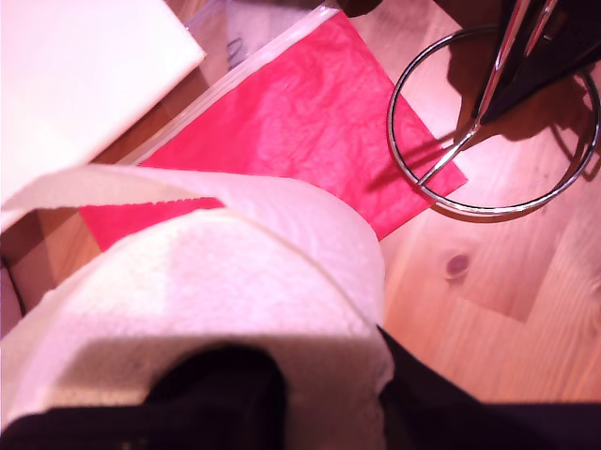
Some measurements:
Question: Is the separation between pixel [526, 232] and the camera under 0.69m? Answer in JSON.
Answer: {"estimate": true}

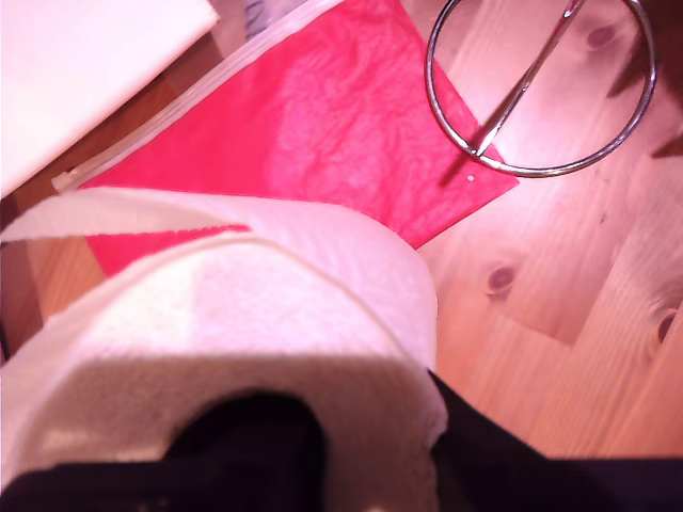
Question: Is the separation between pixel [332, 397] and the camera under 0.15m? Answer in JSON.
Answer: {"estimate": true}

